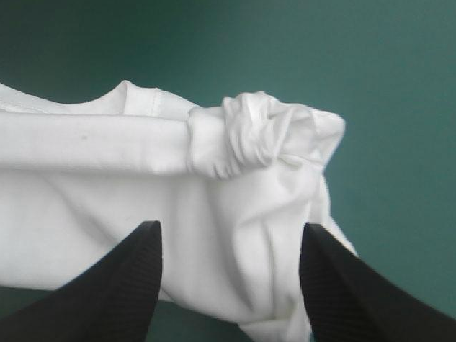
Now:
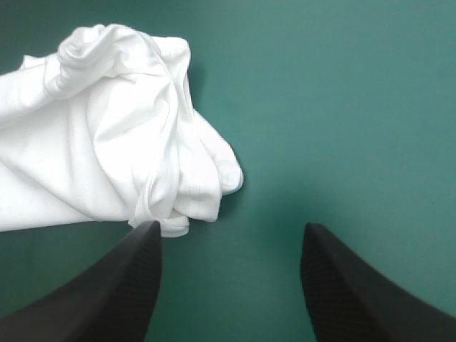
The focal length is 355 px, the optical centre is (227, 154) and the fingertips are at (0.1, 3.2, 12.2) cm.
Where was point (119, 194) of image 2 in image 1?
[249, 291]
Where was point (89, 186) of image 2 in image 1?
[193, 269]
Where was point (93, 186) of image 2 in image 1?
[197, 269]
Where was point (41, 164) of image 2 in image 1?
[129, 221]
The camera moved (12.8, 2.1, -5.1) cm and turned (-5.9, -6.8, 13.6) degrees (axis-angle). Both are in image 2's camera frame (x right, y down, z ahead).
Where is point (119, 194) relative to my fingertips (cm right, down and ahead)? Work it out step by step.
Match in image 1: (249, 291)
Lens distortion: small
Without the rotation = (249, 291) rotated by (5.9, 6.8, -13.6) degrees = (317, 239)
Parallax in x = 317 − 119 = 198 px
Pixels from centre = 317 − 227 = 90 px
Depth = (focal length × move right − pixels from centre × move ahead) / parallax = (355 × 12.8 − 90 × (-5.1)) / 198 = (4544 − (-459)) / 198 = 5003 / 198 = 25.3 cm
Right of the camera = (x − centre x) × depth / focal length = (119 − 227) × 25.3 / 355 = -7.7 cm
Down from the camera = (y − centre y) × depth / focal length = (194 − 154) × 25.3 / 355 = 2.9 cm
From the fingertips = (right, down, depth) − fingertips = (-7.7, 2.9, 25.3) − (0.1, 3.2, 12.2) = (-7.8, -0.3, 13.1) cm
If I closed now, would that point be between the fingertips? no
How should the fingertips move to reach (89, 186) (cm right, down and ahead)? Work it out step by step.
Match in image 1: (193, 269)
Lens distortion: small
Without the rotation = (193, 269) rotated by (5.9, 6.8, -13.6) degrees = (258, 230)
Parallax in x = 258 − 89 = 169 px
Pixels from centre = 258 − 227 = 31 px
Depth = (focal length × move right − pixels from centre × move ahead) / parallax = (355 × 12.8 − 31 × (-5.1)) / 169 = (4544 − (-158.1)) / 169 = 4702.1 / 169 = 27.8 cm
Right of the camera = (x − centre x) × depth / focal length = (89 − 227) × 27.8 / 355 = -10.8 cm
Down from the camera = (y − centre y) × depth / focal length = (186 − 154) × 27.8 / 355 = 2.5 cm
From the fingertips = (right, down, depth) − fingertips = (-10.8, 2.5, 27.8) − (0.1, 3.2, 12.2) = (-10.9, -0.7, 15.6) cm
If I closed now, would that point be between the fingertips? no
